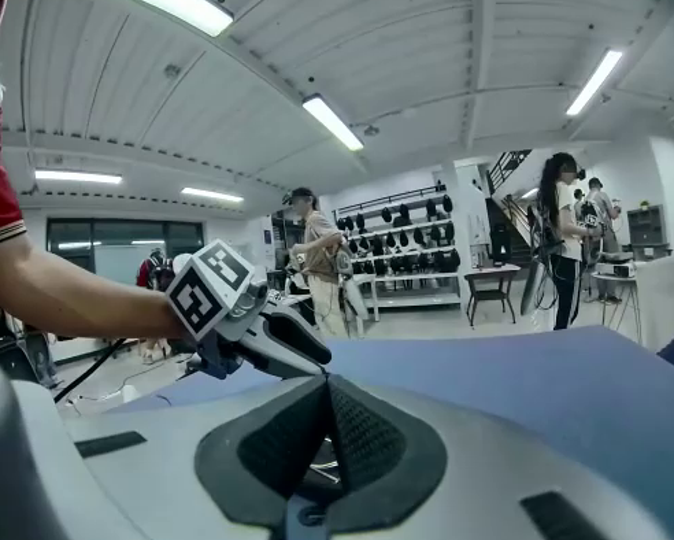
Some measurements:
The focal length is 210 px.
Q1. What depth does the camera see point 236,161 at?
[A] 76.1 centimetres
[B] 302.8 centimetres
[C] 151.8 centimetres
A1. [B] 302.8 centimetres

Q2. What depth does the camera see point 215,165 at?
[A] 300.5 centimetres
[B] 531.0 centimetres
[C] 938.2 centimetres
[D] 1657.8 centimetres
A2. [A] 300.5 centimetres

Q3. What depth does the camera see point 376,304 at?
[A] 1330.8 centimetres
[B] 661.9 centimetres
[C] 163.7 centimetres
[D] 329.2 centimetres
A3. [D] 329.2 centimetres

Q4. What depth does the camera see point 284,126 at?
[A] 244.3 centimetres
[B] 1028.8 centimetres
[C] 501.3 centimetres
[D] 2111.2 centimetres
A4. [A] 244.3 centimetres

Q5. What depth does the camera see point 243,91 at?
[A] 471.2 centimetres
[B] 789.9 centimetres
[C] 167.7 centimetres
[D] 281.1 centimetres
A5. [C] 167.7 centimetres

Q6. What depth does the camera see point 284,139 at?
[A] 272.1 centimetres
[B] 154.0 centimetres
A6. [A] 272.1 centimetres

